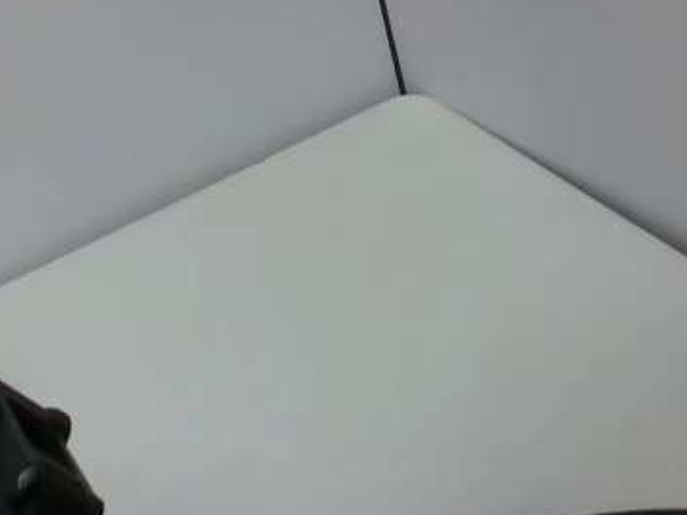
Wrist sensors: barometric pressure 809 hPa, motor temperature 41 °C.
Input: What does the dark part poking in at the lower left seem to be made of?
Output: It looks like dark plastic or metal, though it's too shadowy to be certain.
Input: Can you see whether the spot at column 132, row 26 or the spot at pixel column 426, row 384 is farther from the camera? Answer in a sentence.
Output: The spot at column 132, row 26 is the more distant one.
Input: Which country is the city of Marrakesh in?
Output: Morocco
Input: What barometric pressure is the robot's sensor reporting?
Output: The barometric pressure reads 809 hPa.
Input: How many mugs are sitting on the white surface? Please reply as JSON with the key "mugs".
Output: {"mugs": 0}
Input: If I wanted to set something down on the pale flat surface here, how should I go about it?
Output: Lower it gently onto the open middle of the surface, keeping clear of the grey panels around the edges.
